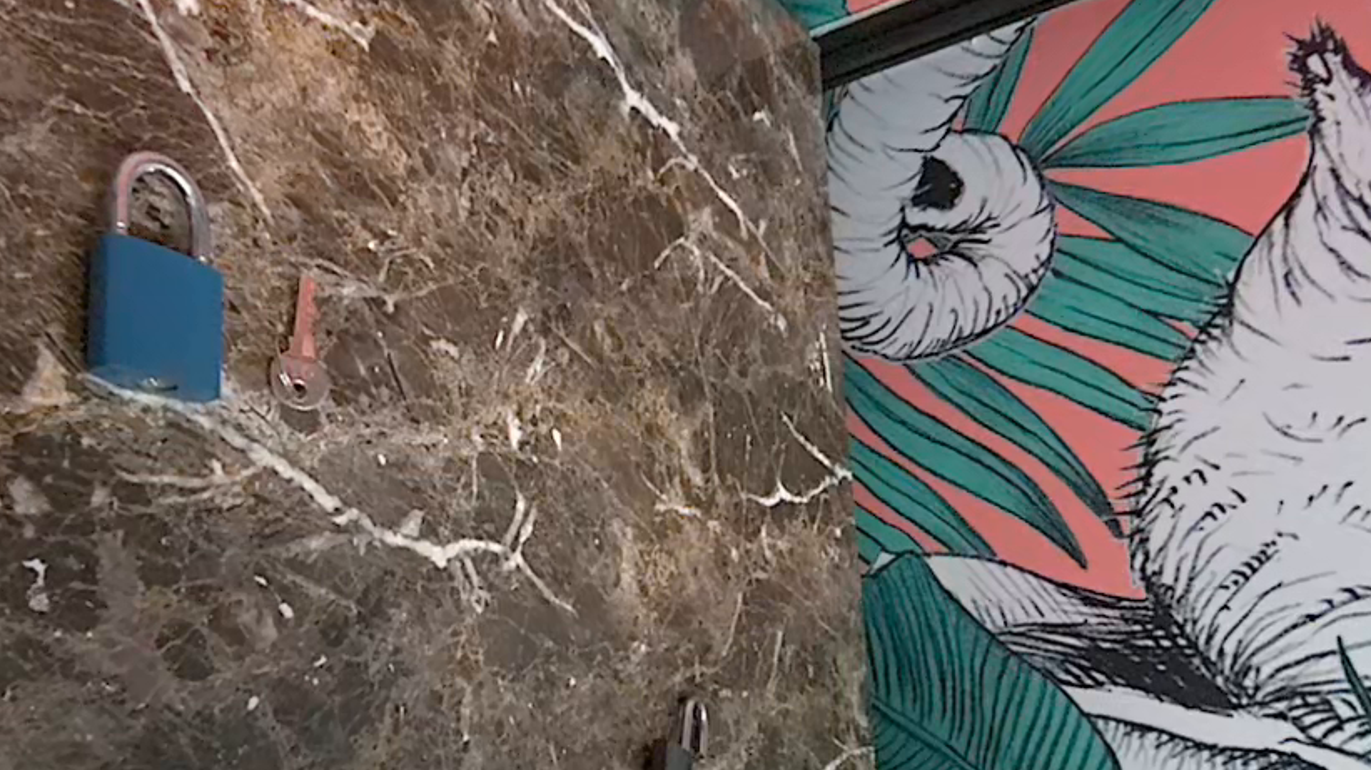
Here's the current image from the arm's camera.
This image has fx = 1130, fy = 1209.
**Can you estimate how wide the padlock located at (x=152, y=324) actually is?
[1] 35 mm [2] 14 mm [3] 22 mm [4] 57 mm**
1

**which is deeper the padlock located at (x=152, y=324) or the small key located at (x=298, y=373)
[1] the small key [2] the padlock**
1

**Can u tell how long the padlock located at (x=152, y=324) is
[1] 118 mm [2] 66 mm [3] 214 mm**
2

